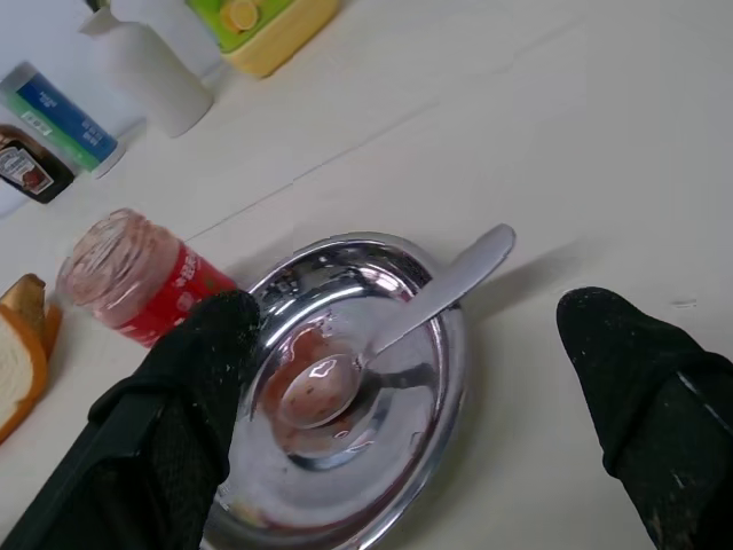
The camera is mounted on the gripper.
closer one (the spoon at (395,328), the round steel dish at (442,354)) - the round steel dish
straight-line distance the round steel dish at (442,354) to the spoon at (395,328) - 29 millimeters
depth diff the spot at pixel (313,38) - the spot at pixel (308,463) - 307 millimeters
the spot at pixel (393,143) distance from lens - 291 millimeters
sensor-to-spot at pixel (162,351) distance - 74 millimeters
